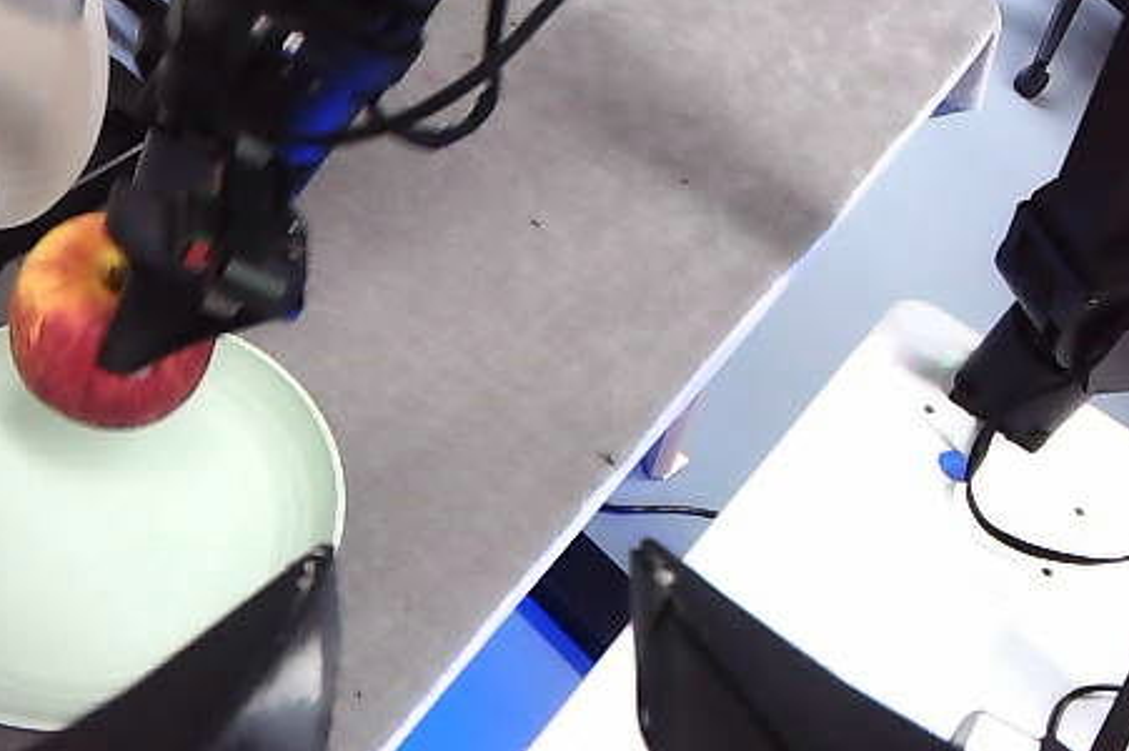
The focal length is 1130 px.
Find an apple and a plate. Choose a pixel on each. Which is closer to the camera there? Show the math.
Apple: pixel (71, 341), depth ~ 40.0 cm
Plate: pixel (81, 554), depth ~ 48.6 cm
Depths: 40.0 < 48.6
Answer: apple
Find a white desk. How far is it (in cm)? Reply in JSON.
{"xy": [922, 579], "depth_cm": 56.6}
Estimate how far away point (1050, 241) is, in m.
0.525
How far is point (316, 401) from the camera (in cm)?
56.1
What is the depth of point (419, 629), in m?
0.501
